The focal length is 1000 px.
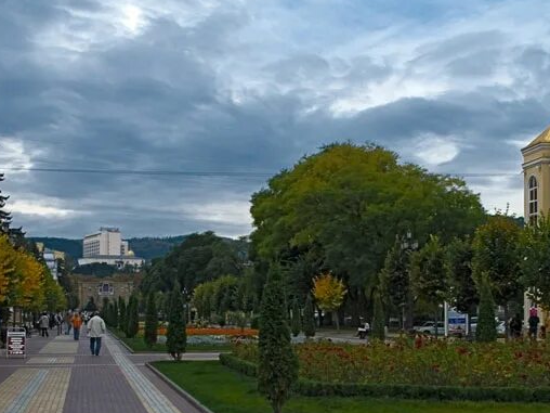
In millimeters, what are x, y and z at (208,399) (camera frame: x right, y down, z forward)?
(-1322, 3833, 19717)

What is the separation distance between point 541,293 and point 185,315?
548 inches

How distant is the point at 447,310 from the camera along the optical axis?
6640 centimetres

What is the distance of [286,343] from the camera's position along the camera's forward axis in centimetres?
1614

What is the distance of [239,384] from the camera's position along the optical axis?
23.6m

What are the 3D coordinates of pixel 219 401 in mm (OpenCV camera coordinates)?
(-1081, 3785, 19245)

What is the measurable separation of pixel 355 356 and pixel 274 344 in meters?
6.98

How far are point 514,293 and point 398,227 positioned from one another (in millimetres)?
25070

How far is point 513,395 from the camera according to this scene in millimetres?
19241

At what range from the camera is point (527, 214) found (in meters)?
71.6

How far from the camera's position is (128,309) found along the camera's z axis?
68.0 meters

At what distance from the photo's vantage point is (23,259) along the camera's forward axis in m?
66.4

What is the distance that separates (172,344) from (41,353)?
12.8m

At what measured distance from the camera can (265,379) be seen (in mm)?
16148

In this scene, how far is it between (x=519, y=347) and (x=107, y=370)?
1469cm

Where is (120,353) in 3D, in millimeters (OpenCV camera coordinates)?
(-7036, 6737, 45541)

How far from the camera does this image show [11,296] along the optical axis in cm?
6263
